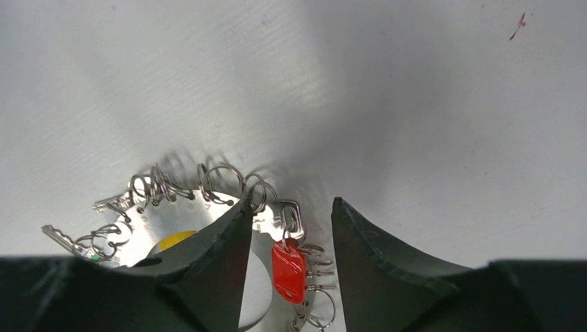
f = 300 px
Prompt: how far r the fingers from the red-tagged key at pixel x=288, y=259
(Unit: centimetres) No need to be exact.
Response: Roughly 4 centimeters

